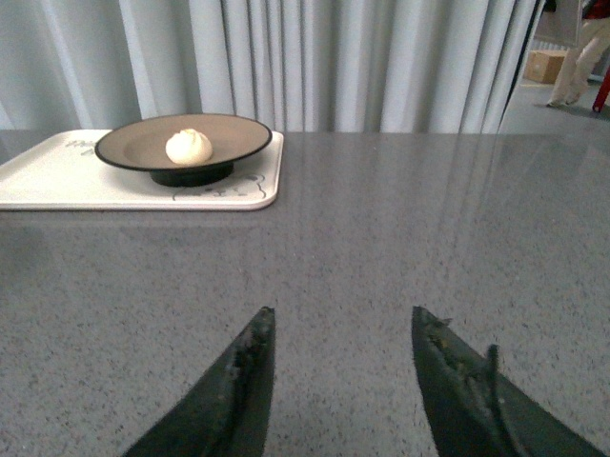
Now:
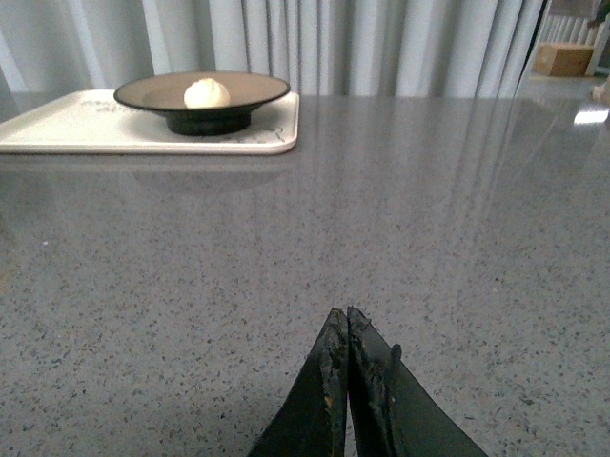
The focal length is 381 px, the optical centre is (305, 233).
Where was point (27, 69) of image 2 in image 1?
[11, 108]
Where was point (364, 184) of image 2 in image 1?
[344, 246]
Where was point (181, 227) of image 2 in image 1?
[158, 305]
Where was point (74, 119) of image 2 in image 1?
[58, 165]
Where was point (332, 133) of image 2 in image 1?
[315, 181]
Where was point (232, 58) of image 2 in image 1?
[217, 96]
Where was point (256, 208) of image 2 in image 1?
[234, 281]
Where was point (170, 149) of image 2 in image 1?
[151, 206]
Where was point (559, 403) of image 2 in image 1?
out of view
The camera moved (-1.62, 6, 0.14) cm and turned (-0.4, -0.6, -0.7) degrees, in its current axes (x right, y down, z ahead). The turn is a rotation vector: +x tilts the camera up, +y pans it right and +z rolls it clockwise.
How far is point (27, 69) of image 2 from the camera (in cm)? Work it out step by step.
Match in image 1: (11, 108)
Lens distortion: small
Corrected for the turn = (11, 108) rotated by (0.4, 0.6, 0.7) degrees = (18, 103)
Disparity in y = 103 - 69 = 34 px
Pixels from centre = 103 - 233 = -130 px
Depth = (focal length * move down - pixels from centre * move ahead) / disparity = (381 * 6 - (-130) * 0.14) / 34 = (2286 - (-18.2)) / 34 = 2304.2 / 34 = 67.8 cm
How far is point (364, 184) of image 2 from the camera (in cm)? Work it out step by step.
Match in image 1: (344, 246)
Lens distortion: small
Corrected for the turn = (344, 246) rotated by (0.4, 0.6, 0.7) degrees = (348, 244)
Disparity in y = 244 - 184 = 60 px
Pixels from centre = 244 - 233 = 11 px
Depth = (focal length * move down - pixels from centre * move ahead) / disparity = (381 * 6 - 11 * 0.14) / 60 = (2286 - 1.54) / 60 = 2284.46 / 60 = 38.1 cm
